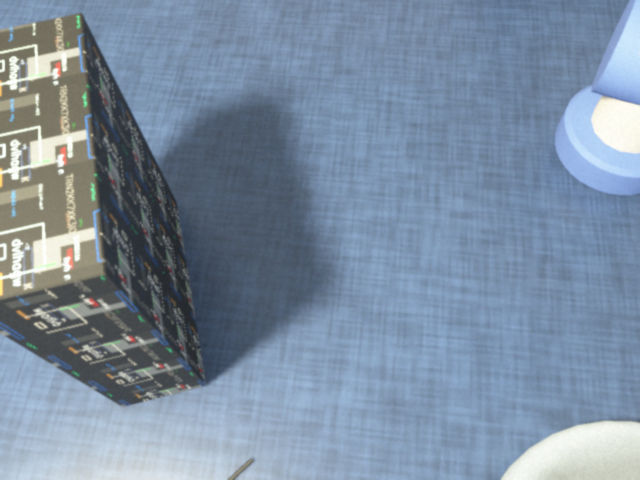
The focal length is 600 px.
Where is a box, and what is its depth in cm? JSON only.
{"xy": [88, 224], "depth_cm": 27.5}
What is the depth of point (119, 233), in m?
0.30
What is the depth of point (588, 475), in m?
0.40
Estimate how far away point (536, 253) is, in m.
0.49
